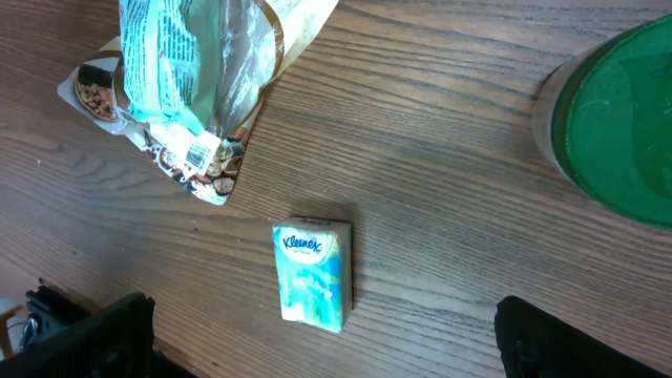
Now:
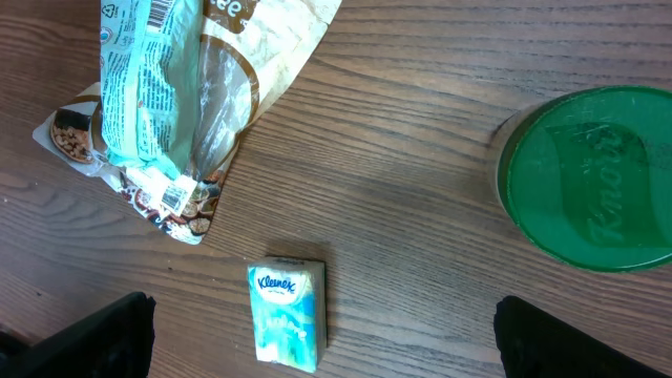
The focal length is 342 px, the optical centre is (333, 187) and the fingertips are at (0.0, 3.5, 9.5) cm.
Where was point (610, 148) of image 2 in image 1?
out of view
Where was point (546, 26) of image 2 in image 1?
out of view
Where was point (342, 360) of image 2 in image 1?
[368, 322]
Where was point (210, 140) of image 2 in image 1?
[233, 95]
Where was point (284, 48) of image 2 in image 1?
out of view
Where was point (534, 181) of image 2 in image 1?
[600, 124]
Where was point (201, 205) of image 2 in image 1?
[225, 164]
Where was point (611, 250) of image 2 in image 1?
out of view
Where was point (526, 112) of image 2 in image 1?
[584, 55]
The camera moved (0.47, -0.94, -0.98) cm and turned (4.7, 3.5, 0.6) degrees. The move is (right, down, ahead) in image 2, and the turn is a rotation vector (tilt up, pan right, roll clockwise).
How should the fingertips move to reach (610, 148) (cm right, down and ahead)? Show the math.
Same point in image 1: out of view, so can't triangulate
Depth by eye ≈ 11.5 cm
Right of the camera ≈ 9.5 cm
Down from the camera ≈ -1.3 cm
Offset = (right, down, depth) - fingertips = (9.5, -1.3, 11.5) - (0.0, 3.5, 9.5) = (9.5, -4.8, 2.0) cm
Between the fingers? no
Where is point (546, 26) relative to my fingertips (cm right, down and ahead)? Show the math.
Same point in image 1: out of view, so can't triangulate
Depth by eye ≈ 18.4 cm
Right of the camera ≈ 11.7 cm
Down from the camera ≈ -8.8 cm
Offset = (right, down, depth) - fingertips = (11.7, -8.8, 18.4) - (0.0, 3.5, 9.5) = (11.7, -12.3, 8.9) cm
Between the fingers? no
